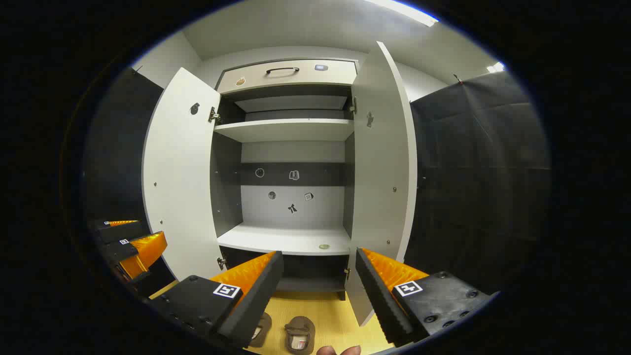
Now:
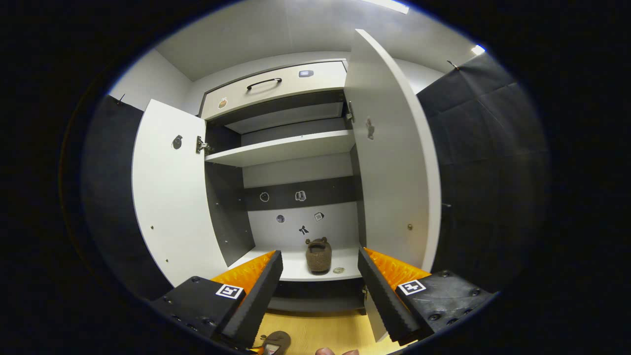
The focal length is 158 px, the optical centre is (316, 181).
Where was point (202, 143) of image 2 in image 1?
[214, 113]
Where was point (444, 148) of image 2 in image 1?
[432, 152]
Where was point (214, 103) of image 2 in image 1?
[232, 80]
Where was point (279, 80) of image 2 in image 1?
[296, 69]
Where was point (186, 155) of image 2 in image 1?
[199, 122]
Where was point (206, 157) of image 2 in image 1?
[215, 126]
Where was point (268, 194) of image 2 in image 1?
[264, 170]
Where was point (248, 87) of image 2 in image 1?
[267, 71]
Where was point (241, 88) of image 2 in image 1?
[260, 71]
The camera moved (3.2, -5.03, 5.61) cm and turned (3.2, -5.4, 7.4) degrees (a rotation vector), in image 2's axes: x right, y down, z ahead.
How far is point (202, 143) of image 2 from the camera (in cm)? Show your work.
Same point in image 1: (214, 113)
Lens distortion: too large to triangulate
Depth ≈ 38.4 cm
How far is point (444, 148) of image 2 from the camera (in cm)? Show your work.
Same point in image 1: (432, 152)
Lens distortion: too large to triangulate
Depth ≈ 73.8 cm
